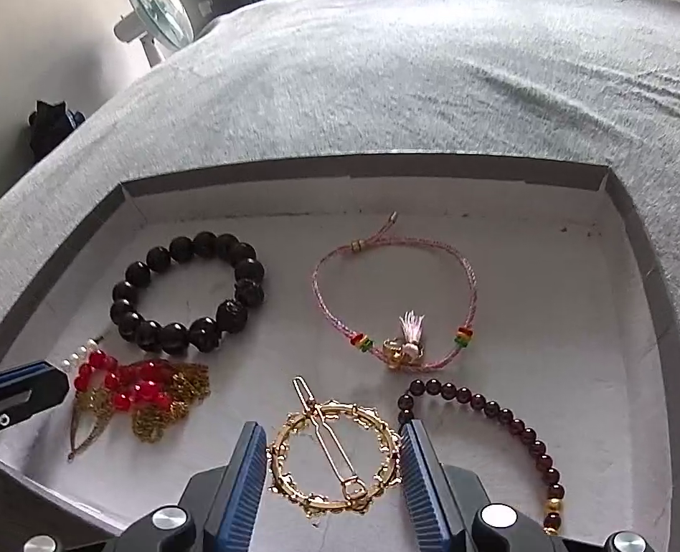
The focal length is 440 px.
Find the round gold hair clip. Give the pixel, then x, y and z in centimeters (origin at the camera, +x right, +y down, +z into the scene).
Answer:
(334,464), at (-0.2, 6.4, 14.2)

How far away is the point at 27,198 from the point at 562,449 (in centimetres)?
51.3

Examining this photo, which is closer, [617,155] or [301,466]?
[301,466]

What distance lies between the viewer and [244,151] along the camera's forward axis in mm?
325

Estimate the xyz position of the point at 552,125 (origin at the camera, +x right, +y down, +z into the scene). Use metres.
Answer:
(0.149, -0.110, 0.273)

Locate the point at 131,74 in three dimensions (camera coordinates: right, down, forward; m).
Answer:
(-0.864, -0.882, 1.585)

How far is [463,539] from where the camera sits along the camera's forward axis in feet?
0.225

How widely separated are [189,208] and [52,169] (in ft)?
1.015

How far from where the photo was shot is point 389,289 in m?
0.192

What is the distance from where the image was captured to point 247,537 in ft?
0.258

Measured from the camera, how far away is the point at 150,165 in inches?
13.97

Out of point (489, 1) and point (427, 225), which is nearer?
point (427, 225)

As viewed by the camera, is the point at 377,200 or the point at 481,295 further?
the point at 377,200

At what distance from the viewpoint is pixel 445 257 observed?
0.651 feet

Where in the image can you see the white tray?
[633, 259]

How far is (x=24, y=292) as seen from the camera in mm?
200

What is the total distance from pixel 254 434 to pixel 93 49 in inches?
72.98

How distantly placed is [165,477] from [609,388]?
0.560 ft

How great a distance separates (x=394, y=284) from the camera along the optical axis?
0.635 feet
